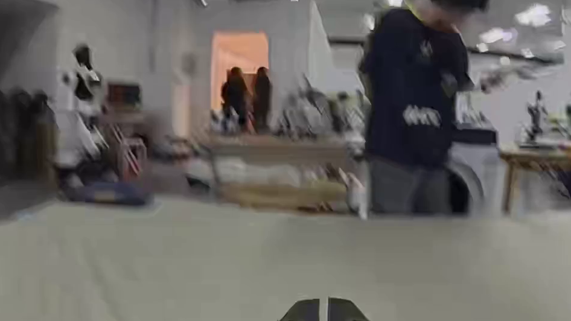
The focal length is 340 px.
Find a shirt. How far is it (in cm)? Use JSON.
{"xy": [415, 63], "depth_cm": 130.9}
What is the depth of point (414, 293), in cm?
61.4
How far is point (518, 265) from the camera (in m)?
0.716
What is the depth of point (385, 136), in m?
1.352
